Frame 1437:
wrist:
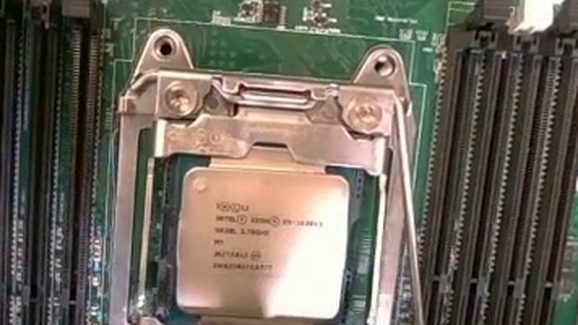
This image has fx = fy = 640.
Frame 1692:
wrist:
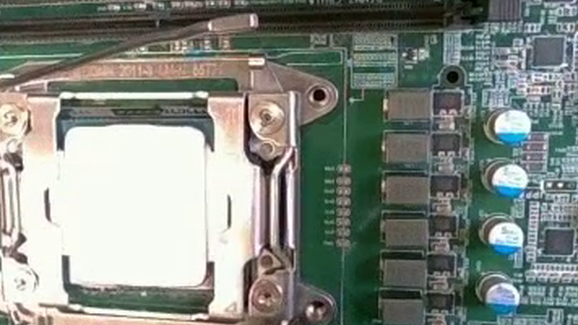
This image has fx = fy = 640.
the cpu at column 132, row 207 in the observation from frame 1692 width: 40mm
